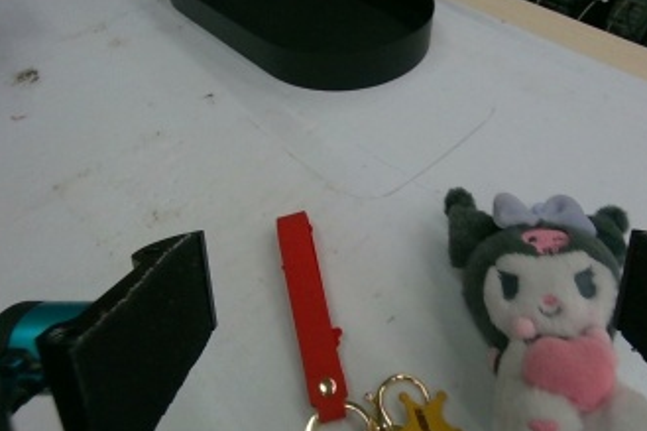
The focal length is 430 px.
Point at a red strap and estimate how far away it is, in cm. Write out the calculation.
Location: (307, 294)
Edges: (293, 321), (329, 313)
Span in the image = √((329 - 293)² + (321 - 313)²) = 37 px
Physical span ≈ 1.7 cm
Distance = focal length × physical span / span in the image = 430 × 1.7 / 37 = 19.8 cm
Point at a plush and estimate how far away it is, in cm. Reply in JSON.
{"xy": [545, 319], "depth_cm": 15.8}
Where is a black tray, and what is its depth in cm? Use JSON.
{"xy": [315, 34], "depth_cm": 36.7}
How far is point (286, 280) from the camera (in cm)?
20.8
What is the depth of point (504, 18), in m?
0.39
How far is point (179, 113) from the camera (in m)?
0.31
